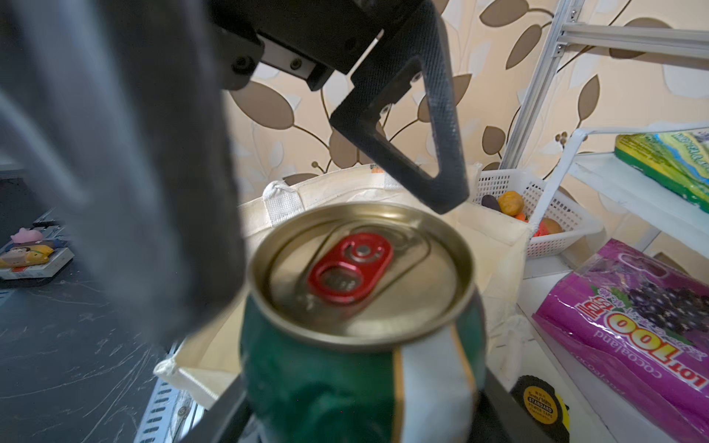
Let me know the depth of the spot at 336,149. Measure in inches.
The spot at 336,149 sits about 25.4 in away.

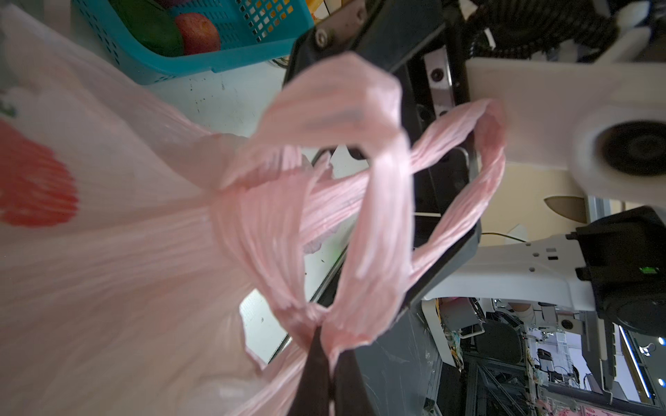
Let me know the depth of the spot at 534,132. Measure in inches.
The spot at 534,132 sits about 3.8 in away.

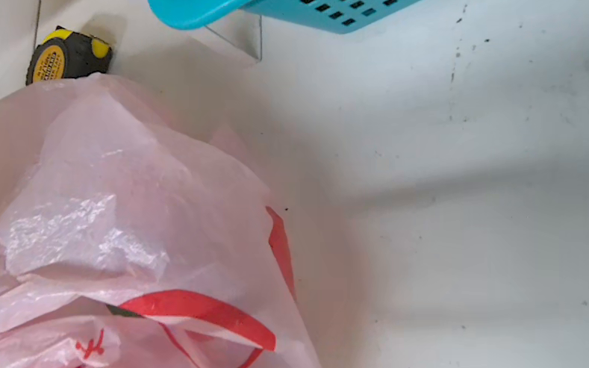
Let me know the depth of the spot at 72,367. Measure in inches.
The spot at 72,367 sits about 6.5 in away.

